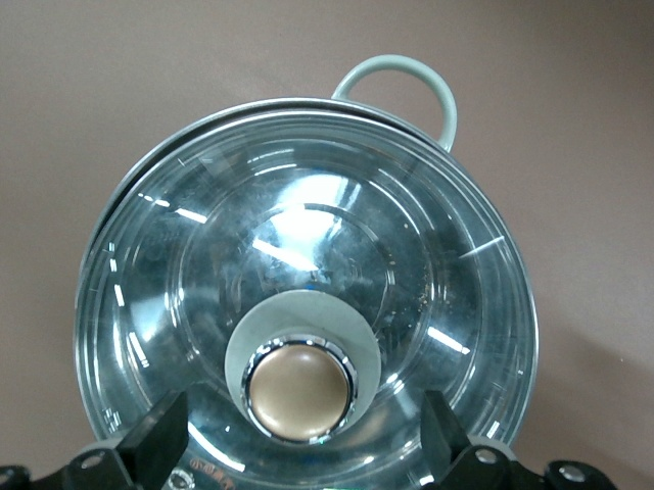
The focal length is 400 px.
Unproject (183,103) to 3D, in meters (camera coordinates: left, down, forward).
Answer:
(0.121, -0.121, 0.325)

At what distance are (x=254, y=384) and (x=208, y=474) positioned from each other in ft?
0.270

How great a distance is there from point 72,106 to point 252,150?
22.7 cm

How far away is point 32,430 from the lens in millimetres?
347

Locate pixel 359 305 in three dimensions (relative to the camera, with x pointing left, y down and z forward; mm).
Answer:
(-16, 30, 213)

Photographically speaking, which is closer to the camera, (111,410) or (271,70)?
(111,410)

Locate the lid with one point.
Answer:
(306, 246)

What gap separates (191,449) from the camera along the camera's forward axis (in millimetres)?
198

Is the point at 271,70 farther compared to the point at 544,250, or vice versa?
the point at 544,250

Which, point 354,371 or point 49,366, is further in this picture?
point 49,366

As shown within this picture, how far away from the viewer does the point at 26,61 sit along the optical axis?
0.316 meters

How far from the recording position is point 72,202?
1.080 ft

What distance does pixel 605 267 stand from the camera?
1.165 ft

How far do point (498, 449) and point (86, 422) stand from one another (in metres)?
0.370

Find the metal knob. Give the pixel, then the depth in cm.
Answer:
[297, 392], 15.2 cm

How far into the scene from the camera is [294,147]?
195mm

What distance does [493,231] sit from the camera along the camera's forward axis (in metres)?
0.196

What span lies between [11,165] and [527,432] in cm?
50.9

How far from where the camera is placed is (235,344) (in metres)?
0.171
